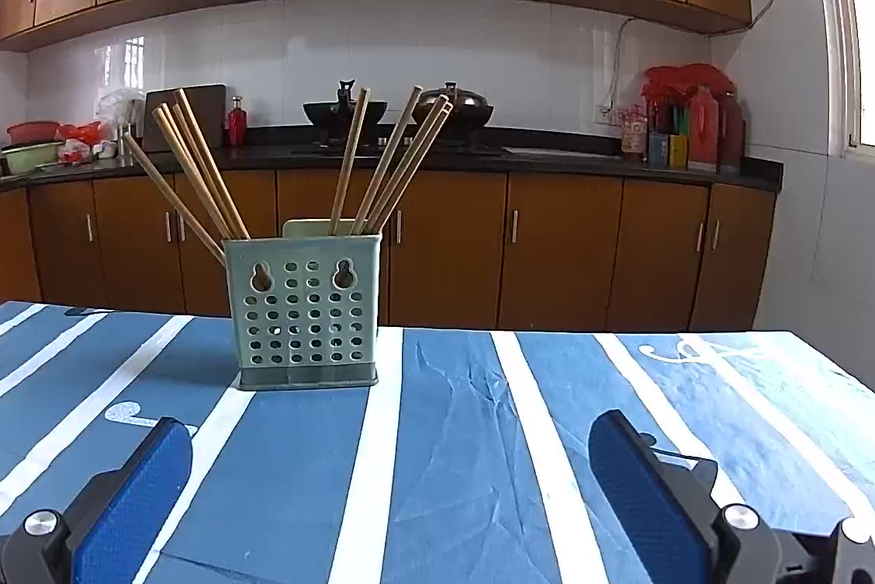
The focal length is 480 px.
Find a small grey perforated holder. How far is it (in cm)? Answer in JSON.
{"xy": [304, 293], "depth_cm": 40.2}
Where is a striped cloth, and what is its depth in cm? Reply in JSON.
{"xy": [399, 580], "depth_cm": 23.2}
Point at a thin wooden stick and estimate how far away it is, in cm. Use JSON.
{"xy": [364, 209], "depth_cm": 38.4}
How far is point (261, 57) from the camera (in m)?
1.93
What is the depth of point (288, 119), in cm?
201.3
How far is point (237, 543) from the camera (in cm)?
25.0
